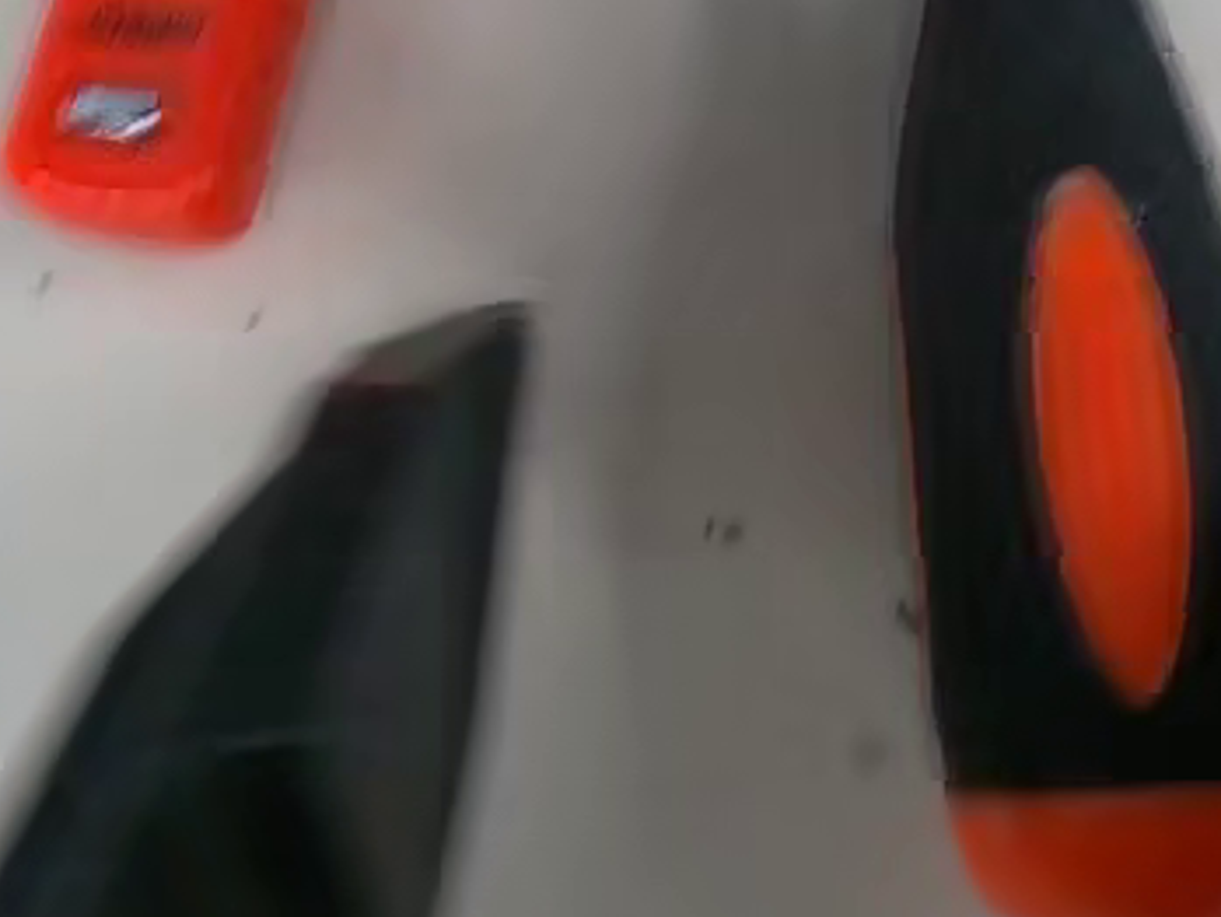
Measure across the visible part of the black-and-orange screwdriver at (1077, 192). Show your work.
Actual size ~ 2.0 cm
Endpoints: (898, 207), (1209, 182)
Apparent size = sqrt((1209 - 898)**2 + (207 - 182)**2) = 312 px
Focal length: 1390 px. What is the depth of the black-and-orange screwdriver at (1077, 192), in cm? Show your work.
Depth = focal length * actual size / apparent size = 1390 * 2.0 / 312 = 8.9 cm
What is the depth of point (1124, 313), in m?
0.087
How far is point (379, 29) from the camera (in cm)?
11.6
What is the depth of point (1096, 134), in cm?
9.1
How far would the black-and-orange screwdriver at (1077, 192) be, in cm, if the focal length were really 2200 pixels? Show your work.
Depth = focal length * actual size / apparent size = 2200 * 2.0 / 312 = 14.1 cm
